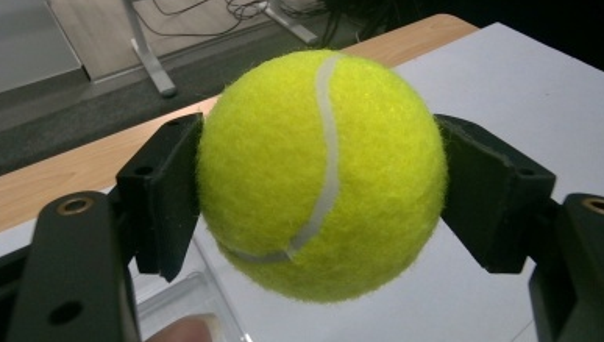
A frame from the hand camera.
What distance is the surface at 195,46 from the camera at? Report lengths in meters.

around 1.740 meters

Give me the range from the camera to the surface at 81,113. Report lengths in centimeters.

around 137.5 centimeters

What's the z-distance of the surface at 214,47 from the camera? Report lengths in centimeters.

around 173.9 centimeters

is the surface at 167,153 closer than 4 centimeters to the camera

no

